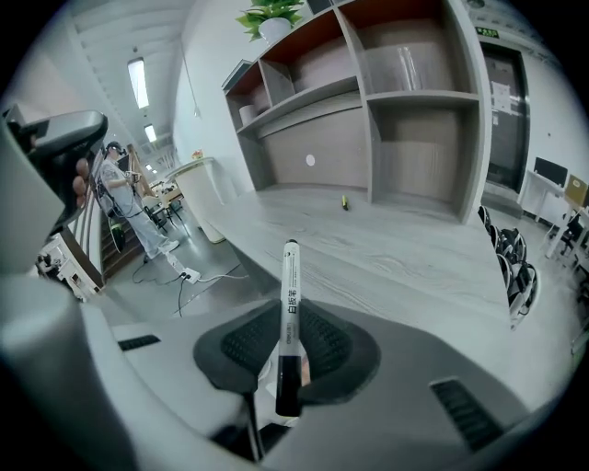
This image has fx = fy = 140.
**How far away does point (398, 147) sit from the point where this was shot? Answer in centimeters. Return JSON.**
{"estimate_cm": 31.1}

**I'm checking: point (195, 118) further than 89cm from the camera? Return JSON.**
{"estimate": true}

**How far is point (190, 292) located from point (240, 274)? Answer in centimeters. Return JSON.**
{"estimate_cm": 36.9}

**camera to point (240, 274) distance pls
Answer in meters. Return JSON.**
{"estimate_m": 0.933}

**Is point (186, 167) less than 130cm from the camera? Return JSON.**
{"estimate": true}

